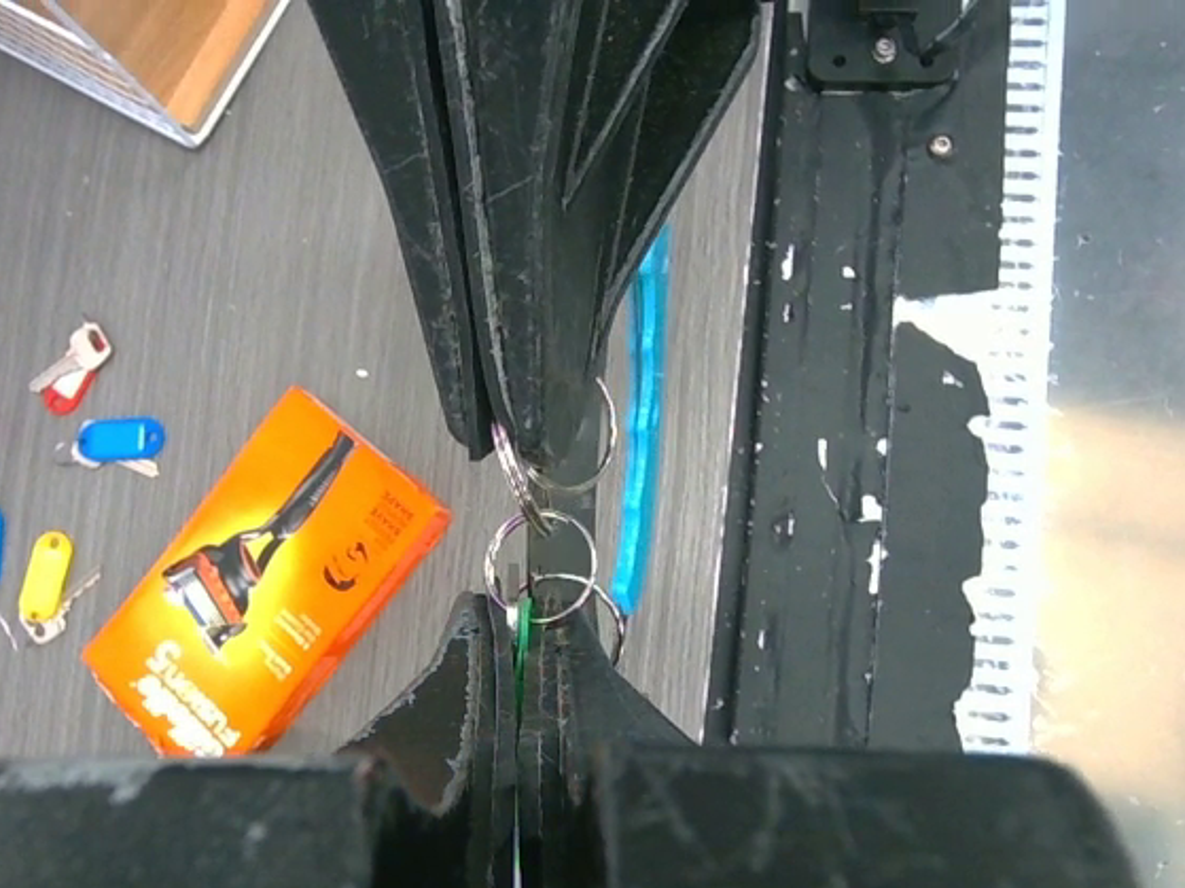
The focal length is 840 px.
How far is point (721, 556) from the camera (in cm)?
39.5
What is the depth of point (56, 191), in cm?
46.9
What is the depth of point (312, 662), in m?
0.394
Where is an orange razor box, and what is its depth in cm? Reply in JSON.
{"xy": [266, 575], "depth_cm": 40.3}
